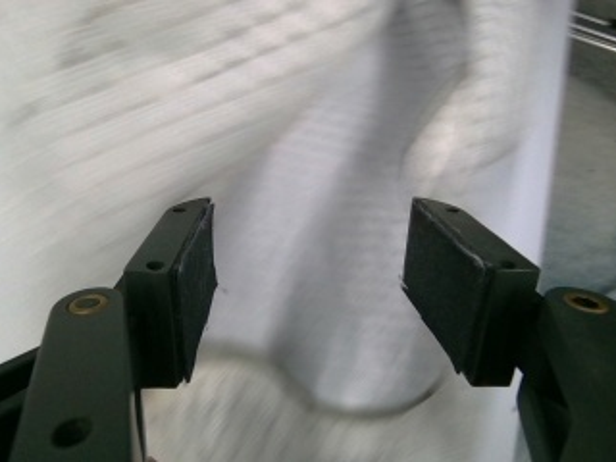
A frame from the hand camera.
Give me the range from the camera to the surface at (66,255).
I'd say 14.2 centimetres.
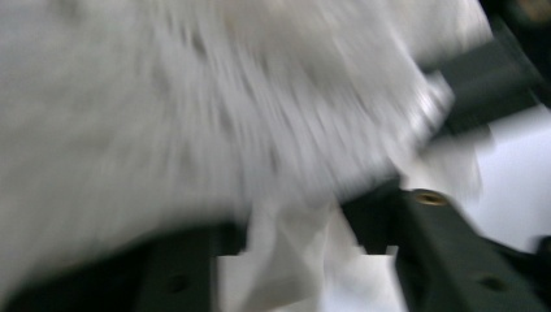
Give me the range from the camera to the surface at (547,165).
I'd say 24.5 centimetres.
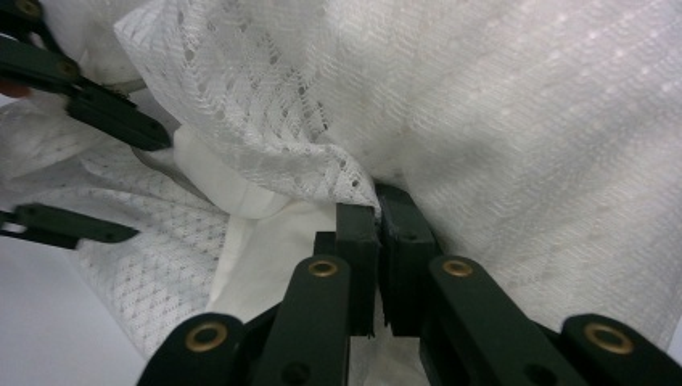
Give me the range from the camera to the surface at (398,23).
I'd say 8.2 centimetres.
